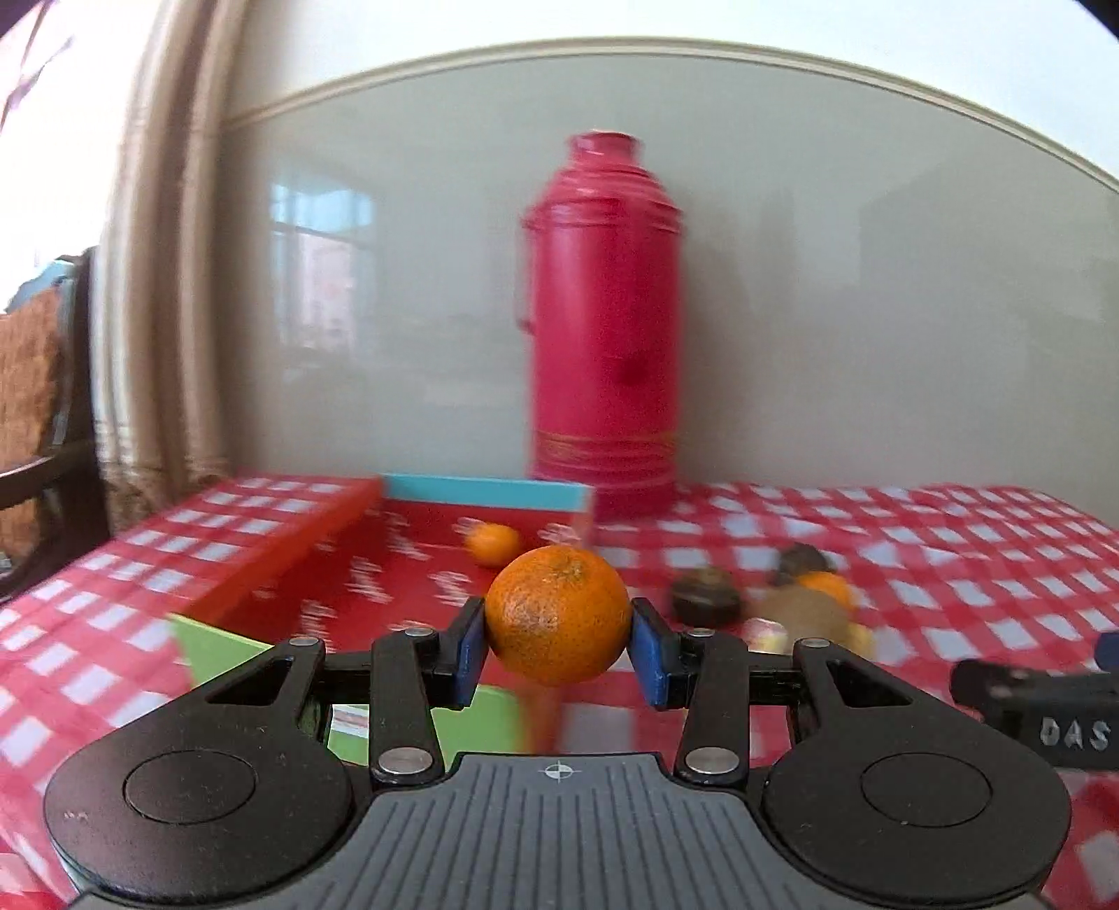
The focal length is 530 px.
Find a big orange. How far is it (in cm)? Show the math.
Position in the image: (557, 607)
Endpoints: (485, 615), (630, 615)
Size in pixels = 630 - 485 = 145 px
True size ≈ 3.6 cm
Distance = focal length × true size / size in pixels = 530 × 3.6 / 145 = 13.2 cm
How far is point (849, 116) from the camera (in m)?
0.442
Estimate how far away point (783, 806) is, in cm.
4.9
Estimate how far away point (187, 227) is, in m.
0.495
